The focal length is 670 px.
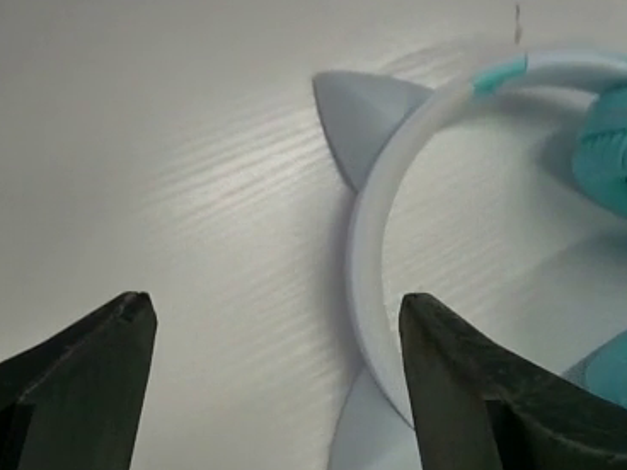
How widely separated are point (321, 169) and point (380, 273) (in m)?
0.049

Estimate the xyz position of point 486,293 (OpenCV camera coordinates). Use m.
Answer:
(0.073, 0.025, 0.283)

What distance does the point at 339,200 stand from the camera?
0.899 feet

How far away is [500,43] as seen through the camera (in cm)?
29.4

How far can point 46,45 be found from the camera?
0.257 metres

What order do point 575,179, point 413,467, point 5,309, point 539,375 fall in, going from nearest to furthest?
point 539,375 < point 5,309 < point 413,467 < point 575,179

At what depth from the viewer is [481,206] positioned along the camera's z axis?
0.286 metres

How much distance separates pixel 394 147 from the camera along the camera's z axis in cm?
27.9

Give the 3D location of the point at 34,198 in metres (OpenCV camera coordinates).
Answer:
(-0.106, -0.014, 0.251)

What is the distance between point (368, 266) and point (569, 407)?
0.621 ft

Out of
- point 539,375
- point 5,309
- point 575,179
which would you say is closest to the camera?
point 539,375

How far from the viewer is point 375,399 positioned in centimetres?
27.0

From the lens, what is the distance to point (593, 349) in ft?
0.950

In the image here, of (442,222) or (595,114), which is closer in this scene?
(595,114)

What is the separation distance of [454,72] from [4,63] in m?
0.184

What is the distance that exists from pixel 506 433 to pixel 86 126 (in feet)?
0.726

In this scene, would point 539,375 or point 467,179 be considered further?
point 467,179

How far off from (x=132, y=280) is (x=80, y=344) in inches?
5.88

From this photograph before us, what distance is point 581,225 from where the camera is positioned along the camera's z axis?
0.294 metres

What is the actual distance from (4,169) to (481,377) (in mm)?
215

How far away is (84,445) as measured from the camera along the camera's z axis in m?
0.104

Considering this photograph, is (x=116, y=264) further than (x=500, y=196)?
No

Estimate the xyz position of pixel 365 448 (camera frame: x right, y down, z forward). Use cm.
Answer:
(2.1, 8.6, 26.7)
